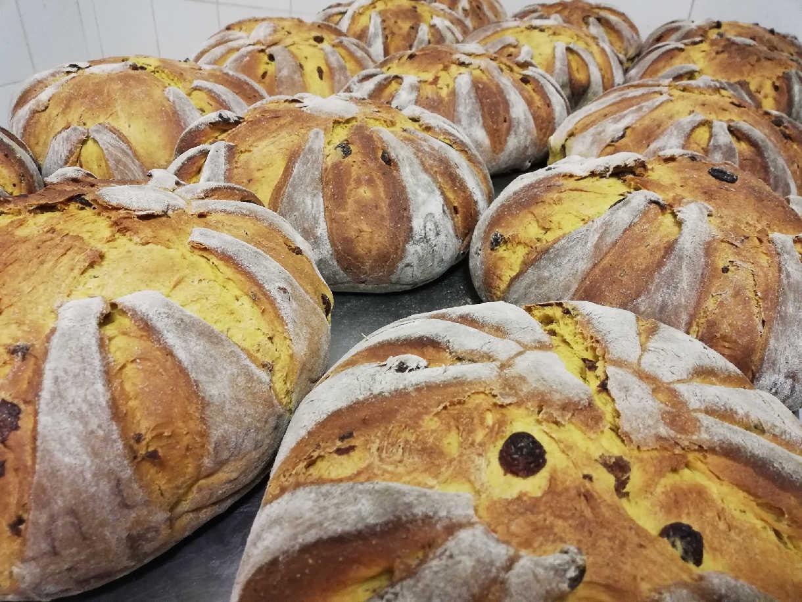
How long is it, the pumpkin-shaped loaf at [350, 183]? I need it in mm.
191
7 mm: is the dark raisin on crust at [522, 455] wider than that? Write 1 for yes and 0 for no.
1
Which of these is closer to the viewer: the pumpkin-shaped loaf at [350, 183] or the dark raisin on crust at [522, 455]?
dark raisin on crust
